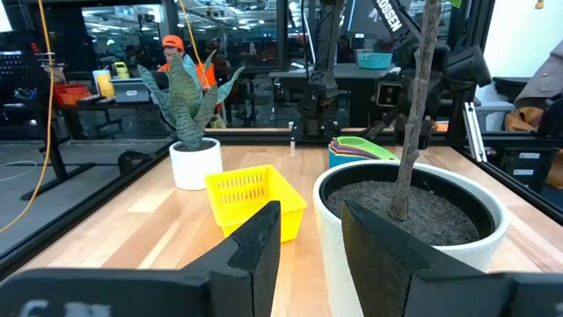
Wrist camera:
Question: I need the approach-axis distance from the fingertips to the yellow basket near x=243, y=188. Report lengths in centimeters.
Answer: 33.4 cm.

Question: Exercise: find the lateral displacement from the fingertips to the yellow basket near x=243, y=188. Report lengths in centimeters.
Answer: 7.9 cm left.

